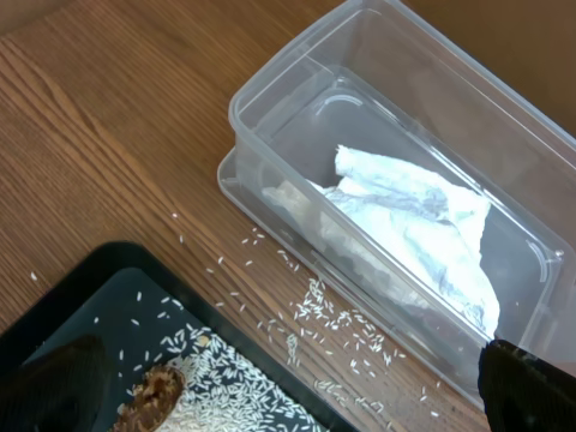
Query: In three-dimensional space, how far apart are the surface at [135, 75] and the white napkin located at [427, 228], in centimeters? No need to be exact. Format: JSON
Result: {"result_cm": 29}
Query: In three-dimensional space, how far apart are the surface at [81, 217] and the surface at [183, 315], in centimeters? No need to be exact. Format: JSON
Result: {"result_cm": 11}
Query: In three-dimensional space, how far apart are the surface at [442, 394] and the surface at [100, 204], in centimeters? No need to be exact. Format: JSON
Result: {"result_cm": 32}
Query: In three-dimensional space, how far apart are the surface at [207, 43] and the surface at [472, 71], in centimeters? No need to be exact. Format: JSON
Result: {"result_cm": 25}
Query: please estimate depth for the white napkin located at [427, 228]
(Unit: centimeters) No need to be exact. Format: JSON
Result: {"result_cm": 29}
